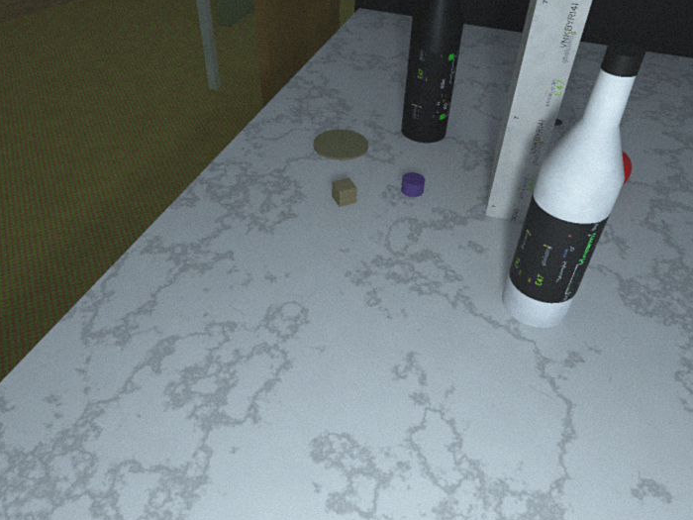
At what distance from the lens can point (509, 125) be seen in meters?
0.680

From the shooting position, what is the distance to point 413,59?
840 mm

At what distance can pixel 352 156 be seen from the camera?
87.0 centimetres

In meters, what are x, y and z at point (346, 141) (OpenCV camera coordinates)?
(-0.001, -0.192, 0.905)

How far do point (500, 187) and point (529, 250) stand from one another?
186 mm

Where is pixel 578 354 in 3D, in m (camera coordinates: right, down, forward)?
(0.250, 0.101, 0.599)

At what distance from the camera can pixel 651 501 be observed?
0.481 m

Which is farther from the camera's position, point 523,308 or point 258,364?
point 523,308

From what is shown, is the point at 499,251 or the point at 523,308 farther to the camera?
the point at 499,251

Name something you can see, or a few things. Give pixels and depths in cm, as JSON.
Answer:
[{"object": "bottle", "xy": [572, 199], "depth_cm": 51.0}, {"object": "cylinder", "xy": [413, 184], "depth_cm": 78.9}, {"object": "block", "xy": [344, 192], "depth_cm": 76.6}, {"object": "coaster", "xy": [341, 145], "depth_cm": 89.5}]

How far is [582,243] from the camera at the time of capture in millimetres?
541

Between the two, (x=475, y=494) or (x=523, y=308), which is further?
(x=523, y=308)

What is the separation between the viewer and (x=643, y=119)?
3.275ft

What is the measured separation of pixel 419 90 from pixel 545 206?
395 mm

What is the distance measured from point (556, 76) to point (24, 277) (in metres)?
1.504

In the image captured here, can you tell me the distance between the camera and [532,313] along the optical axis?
2.016 feet

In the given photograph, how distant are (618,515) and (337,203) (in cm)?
49.5

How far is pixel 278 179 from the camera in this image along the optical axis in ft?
2.710
